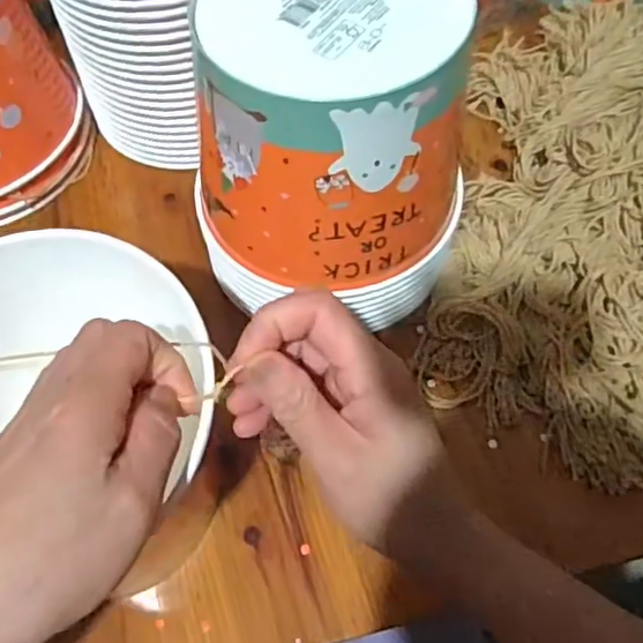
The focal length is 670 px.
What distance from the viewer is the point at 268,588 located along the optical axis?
1.216ft

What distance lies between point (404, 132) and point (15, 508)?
21.4cm

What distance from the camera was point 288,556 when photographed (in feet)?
1.240

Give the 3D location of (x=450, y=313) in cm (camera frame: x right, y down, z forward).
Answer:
(7.8, -0.6, 42.1)

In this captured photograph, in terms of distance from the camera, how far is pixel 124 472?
223 mm

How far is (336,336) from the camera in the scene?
27.1 centimetres

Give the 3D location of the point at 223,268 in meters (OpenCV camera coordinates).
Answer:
(-0.063, -0.034, 0.420)

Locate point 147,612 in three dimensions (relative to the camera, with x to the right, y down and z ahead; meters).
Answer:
(-0.094, 0.154, 0.363)

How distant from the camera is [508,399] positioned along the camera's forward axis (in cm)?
40.8

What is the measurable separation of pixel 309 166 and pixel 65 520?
0.591 feet

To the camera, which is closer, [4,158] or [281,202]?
[281,202]

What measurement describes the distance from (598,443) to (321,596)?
171 mm

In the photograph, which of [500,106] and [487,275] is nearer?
[487,275]

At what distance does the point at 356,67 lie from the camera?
29.2 centimetres

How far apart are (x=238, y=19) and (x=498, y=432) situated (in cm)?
26.6

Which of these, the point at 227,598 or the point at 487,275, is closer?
the point at 227,598

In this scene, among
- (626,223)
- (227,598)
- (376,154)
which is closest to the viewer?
(376,154)

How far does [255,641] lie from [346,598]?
52mm

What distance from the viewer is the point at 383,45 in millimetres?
300

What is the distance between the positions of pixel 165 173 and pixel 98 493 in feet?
1.072

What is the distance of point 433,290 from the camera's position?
438 mm

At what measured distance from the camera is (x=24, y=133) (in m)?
0.436

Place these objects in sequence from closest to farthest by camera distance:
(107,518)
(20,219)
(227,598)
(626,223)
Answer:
(107,518), (227,598), (626,223), (20,219)
